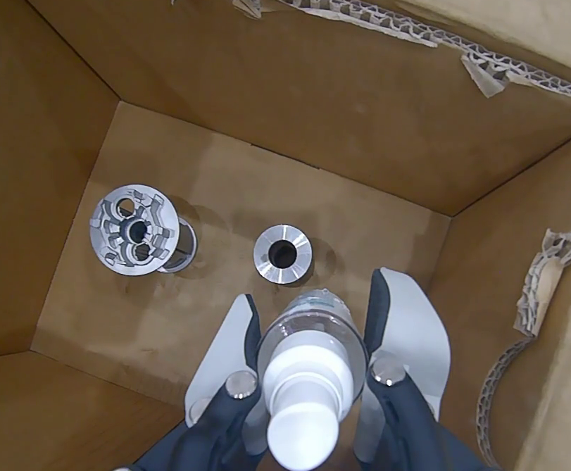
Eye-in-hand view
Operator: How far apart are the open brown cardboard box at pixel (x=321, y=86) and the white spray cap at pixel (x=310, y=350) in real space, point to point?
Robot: 5.5 inches.
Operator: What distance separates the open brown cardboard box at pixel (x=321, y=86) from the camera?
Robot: 7.0 inches.
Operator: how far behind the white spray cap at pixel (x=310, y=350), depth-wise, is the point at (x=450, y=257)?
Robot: 5.9 inches.
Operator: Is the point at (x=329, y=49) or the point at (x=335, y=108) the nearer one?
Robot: The point at (x=329, y=49).
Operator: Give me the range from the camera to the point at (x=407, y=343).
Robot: 3.8 inches.
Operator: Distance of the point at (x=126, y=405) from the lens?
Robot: 9.4 inches.
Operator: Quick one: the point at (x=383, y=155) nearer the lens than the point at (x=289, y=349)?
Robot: No.
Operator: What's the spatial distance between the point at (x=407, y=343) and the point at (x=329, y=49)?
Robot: 4.9 inches.
